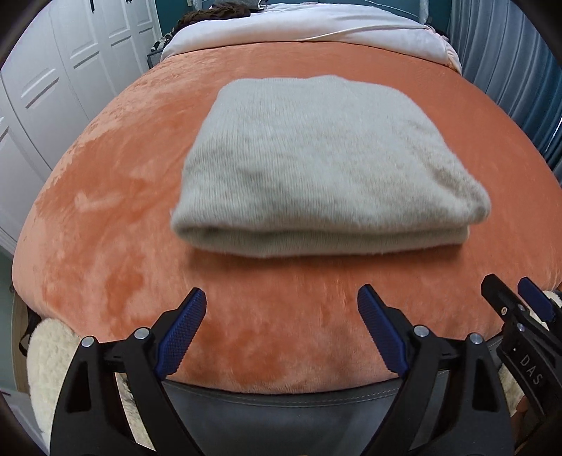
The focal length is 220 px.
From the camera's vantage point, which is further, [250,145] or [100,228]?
[100,228]

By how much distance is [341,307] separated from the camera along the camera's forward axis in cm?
13.4

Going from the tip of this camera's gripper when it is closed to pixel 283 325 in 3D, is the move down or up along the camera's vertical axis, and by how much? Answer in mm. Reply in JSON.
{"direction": "down", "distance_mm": 28}

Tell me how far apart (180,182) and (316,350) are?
192 millimetres

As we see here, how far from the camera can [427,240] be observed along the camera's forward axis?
0.461ft

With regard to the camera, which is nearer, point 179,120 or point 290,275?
point 290,275

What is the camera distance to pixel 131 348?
0.055m

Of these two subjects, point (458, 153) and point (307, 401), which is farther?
point (458, 153)

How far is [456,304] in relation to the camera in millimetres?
122

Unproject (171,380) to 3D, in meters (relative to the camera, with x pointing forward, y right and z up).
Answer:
(0.107, -0.075, -0.105)

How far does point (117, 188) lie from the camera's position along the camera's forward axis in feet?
0.654

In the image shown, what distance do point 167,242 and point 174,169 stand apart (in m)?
0.093

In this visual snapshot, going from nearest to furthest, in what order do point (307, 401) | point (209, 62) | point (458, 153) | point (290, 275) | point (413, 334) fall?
point (413, 334) < point (307, 401) < point (290, 275) < point (458, 153) < point (209, 62)

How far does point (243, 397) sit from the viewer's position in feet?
0.342

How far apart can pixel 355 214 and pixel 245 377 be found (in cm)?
12.2

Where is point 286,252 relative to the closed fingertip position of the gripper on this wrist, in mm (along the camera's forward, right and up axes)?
(15, 4, 19)

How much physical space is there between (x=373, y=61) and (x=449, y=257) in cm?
65.1

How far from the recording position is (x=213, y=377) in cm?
11.0

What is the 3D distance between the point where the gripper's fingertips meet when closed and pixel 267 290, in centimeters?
1.7

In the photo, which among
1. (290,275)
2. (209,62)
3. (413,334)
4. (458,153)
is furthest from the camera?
(209,62)

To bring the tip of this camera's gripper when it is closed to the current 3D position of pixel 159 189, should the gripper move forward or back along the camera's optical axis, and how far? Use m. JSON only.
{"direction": "forward", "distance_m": 0.065}

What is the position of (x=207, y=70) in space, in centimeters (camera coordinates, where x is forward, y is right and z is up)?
(40.7, -18.2, 39.4)

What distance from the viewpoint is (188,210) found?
0.390 ft

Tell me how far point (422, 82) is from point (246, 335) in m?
0.710

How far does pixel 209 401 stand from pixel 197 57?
0.851 metres

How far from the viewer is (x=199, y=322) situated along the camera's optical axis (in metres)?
0.101

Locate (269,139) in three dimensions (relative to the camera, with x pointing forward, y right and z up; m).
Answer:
(0.126, -0.007, 0.056)
